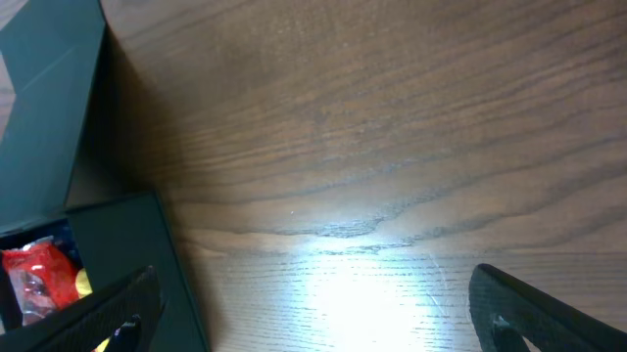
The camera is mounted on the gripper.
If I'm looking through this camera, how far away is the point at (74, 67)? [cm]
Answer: Roughly 30.8 cm.
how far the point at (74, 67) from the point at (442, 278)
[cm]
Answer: Somewhere around 37.4 cm.
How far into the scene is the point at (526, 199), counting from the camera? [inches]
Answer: 6.9 in.
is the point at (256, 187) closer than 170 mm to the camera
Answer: No
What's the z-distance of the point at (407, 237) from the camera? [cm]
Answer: Looks like 20.8 cm.
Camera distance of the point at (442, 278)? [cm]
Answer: Close to 20.3 cm.
